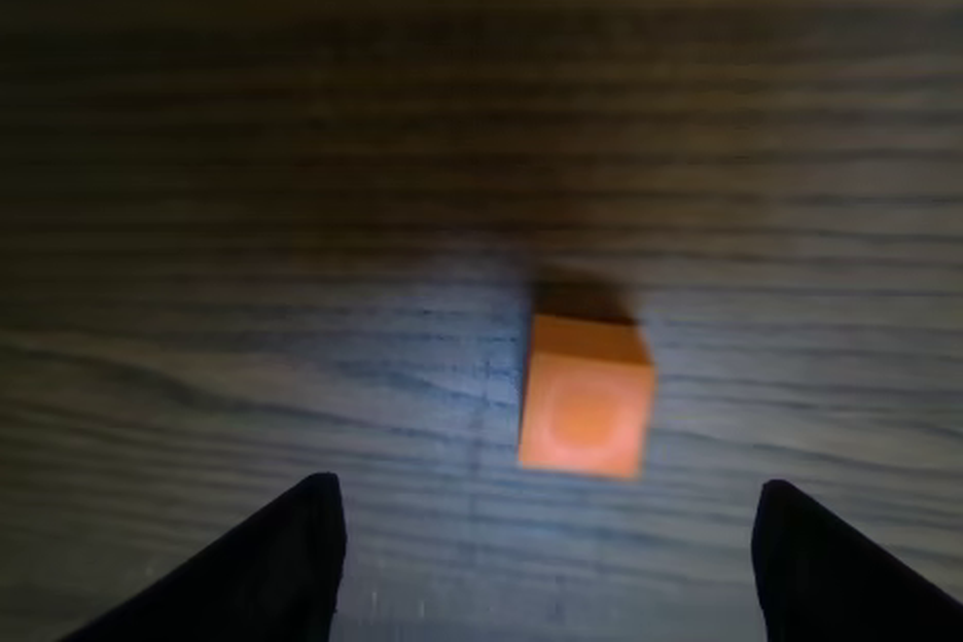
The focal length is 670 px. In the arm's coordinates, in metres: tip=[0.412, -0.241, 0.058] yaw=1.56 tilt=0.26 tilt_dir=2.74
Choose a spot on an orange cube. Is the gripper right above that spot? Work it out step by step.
Orange cube: at (589, 391)
Going straight down, the gripper lands at: (536, 408)
Gap right in the picture ≈ 0.011 m
Gap up in the picture ≈ 0.003 m
Picture right, in the arm's axes = (cos(yaw), sin(yaw)) = (cos(1.56), sin(1.56)) = (0.011, 1.000)
Picture up, in the arm's axes = (-sin(yaw), cos(yaw)) = (-1.000, 0.011)
Move = gap right · picture right + gap up · picture up = 0.011 · (0.011, 1.000) + 0.003 · (-1.000, 0.011) = (-0.003, 0.011) m
New position = tip + move = (0.412, -0.241) + (-0.003, 0.011) = (0.409, -0.230) m
Length of the move = √((-0.003)² + 0.011²) = 0.011 m
Lined up (within 0.02 m)? 0.011 < 0.02, so yes
